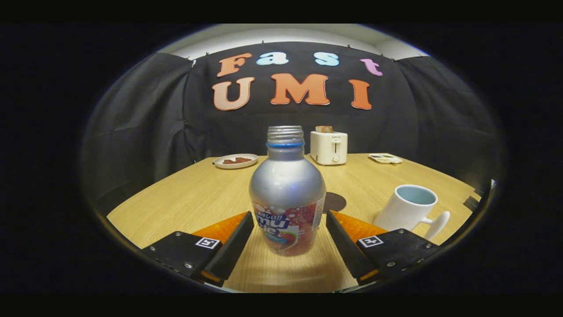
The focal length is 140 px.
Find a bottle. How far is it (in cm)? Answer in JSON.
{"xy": [287, 193], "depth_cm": 10.5}
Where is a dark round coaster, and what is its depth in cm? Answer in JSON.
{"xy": [336, 201], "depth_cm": 26.7}
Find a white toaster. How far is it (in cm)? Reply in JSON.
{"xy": [328, 147], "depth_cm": 51.2}
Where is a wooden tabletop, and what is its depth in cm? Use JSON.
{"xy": [193, 198], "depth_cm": 29.0}
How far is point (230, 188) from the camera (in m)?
0.35
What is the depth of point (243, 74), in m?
0.65
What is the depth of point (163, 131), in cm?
58.9
